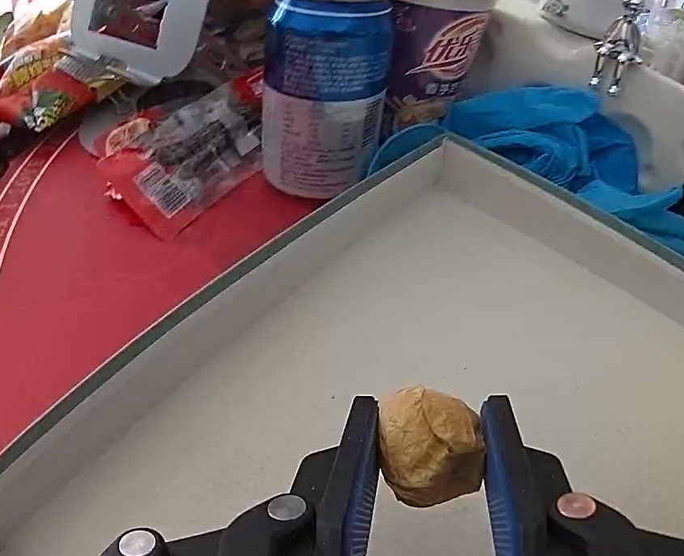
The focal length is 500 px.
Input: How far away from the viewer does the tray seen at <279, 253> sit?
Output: Approximately 0.194 metres.
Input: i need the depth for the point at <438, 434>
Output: About 0.100 metres from the camera.
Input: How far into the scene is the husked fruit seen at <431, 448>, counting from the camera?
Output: Estimated at 0.099 metres.
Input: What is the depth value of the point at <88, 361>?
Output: Close to 0.190 metres.
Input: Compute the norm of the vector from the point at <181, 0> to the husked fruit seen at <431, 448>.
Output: 0.249 metres
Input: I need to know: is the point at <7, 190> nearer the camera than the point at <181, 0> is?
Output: nope
